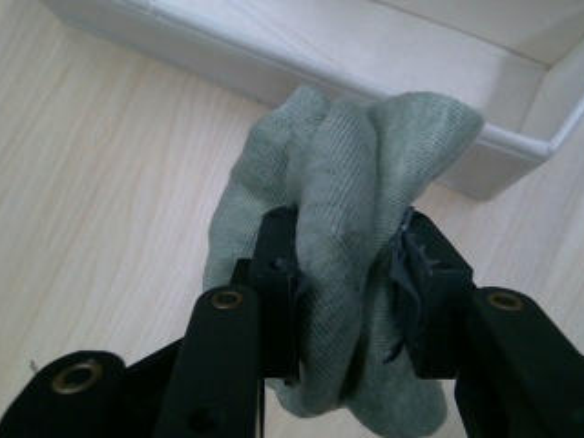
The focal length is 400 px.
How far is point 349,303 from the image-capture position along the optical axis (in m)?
0.082

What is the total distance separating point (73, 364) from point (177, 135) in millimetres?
279

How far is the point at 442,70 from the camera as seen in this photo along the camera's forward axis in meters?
0.275

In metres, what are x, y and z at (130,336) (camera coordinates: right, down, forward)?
(-0.124, 0.091, 0.309)

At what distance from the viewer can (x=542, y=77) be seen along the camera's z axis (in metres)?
0.260

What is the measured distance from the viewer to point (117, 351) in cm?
31.0

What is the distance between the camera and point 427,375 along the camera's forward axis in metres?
0.080

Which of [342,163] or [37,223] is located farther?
[37,223]

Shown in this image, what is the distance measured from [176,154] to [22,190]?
142 mm

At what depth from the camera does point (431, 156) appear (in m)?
0.090

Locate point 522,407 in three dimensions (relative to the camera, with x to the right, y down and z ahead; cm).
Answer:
(3.1, 2.5, 5.2)

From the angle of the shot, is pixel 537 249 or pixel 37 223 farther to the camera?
pixel 37 223

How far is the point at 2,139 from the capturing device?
35.5 cm

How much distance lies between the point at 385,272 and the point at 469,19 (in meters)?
0.240

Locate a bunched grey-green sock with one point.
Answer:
(351, 174)

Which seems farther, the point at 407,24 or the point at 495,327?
the point at 407,24

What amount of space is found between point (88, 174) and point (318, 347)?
312mm

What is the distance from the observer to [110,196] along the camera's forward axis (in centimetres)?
32.7
